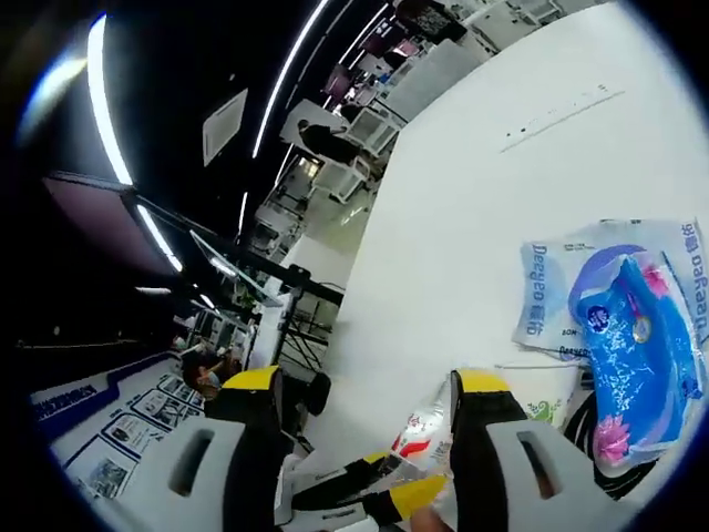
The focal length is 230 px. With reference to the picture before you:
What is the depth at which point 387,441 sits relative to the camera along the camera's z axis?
25.5cm

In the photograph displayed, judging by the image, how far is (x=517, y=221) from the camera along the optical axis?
9.66 inches

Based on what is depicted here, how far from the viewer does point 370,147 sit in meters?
2.646

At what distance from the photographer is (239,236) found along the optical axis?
489.3cm

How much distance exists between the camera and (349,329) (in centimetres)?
50.0

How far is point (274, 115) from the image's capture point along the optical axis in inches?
159.29

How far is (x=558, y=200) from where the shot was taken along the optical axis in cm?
19.5

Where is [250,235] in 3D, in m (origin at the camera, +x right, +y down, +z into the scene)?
(-2.693, -0.801, 4.977)

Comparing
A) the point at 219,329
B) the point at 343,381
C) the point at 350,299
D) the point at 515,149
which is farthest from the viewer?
the point at 219,329

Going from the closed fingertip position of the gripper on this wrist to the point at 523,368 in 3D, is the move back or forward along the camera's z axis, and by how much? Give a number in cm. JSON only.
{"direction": "forward", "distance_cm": 4.0}

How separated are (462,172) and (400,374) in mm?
372

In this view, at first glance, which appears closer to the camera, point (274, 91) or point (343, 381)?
point (343, 381)

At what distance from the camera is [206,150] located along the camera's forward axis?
2276 mm

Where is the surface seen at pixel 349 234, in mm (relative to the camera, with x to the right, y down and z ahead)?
(-250, -551, 3621)

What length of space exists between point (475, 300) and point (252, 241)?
5561 mm

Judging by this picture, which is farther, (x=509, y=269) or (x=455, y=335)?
(x=455, y=335)

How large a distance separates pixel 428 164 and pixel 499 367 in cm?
50.3

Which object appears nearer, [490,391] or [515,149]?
[490,391]

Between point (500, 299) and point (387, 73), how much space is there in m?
5.293

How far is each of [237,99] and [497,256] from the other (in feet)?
11.144

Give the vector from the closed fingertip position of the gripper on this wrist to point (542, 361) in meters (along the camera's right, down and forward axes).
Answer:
(0.149, 0.028, 0.026)

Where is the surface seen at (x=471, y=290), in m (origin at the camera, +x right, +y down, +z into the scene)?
(0.133, 0.027, 0.271)

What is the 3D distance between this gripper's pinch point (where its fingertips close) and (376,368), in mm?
256

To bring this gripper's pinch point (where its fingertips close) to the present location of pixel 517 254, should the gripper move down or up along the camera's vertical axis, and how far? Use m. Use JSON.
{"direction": "up", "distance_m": 0.073}

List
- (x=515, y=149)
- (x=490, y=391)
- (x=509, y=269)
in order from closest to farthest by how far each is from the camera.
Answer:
(x=490, y=391) → (x=509, y=269) → (x=515, y=149)

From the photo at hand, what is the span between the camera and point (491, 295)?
24.2 cm

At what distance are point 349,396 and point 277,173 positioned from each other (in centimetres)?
553.3
